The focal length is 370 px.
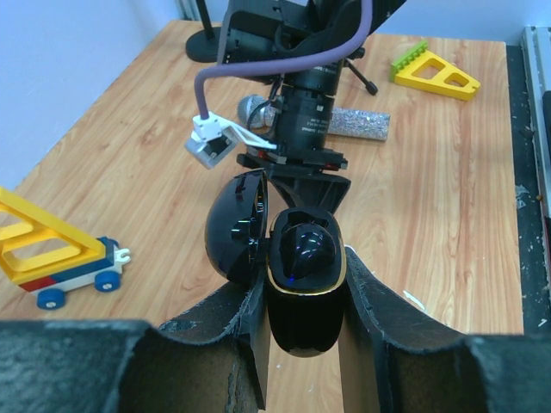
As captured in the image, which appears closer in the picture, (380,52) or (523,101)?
(523,101)

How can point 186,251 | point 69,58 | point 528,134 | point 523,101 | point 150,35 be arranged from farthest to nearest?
point 150,35, point 69,58, point 523,101, point 528,134, point 186,251

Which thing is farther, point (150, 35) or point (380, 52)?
point (150, 35)

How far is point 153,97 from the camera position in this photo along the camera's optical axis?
27.15 inches

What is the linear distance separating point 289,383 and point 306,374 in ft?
0.06

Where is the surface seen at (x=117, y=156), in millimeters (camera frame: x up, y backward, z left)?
(79, -607, 245)

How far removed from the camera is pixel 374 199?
484mm

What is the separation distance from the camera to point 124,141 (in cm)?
62.6

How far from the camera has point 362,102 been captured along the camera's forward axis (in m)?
0.60

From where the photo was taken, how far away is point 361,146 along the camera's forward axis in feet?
1.79

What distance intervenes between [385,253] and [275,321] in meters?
0.36

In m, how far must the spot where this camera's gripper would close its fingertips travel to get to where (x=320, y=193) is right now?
0.25

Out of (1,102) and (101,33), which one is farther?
(101,33)

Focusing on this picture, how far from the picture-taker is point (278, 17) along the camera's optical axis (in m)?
0.32

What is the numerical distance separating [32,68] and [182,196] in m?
0.31

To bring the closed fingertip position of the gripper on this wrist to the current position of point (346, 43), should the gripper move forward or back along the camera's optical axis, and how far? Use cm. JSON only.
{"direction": "forward", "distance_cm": 14.9}

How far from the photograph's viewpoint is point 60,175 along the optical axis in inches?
23.47

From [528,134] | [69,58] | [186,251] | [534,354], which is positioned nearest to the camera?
[534,354]

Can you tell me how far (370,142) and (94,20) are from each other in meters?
0.52

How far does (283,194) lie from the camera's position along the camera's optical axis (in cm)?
40.5

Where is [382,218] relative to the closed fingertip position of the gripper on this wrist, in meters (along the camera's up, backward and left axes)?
(0.003, -0.315, -0.124)

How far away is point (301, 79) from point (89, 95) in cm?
49.9

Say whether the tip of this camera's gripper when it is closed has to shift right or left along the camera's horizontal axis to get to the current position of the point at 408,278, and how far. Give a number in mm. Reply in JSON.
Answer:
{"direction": "right", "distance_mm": 139}

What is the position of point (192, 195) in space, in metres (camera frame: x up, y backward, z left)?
(0.015, -0.534, 0.114)

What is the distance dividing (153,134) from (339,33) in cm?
40.9

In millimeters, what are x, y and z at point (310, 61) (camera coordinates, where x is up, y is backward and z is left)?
(121, -310, -30)

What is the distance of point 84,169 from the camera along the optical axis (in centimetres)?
59.8
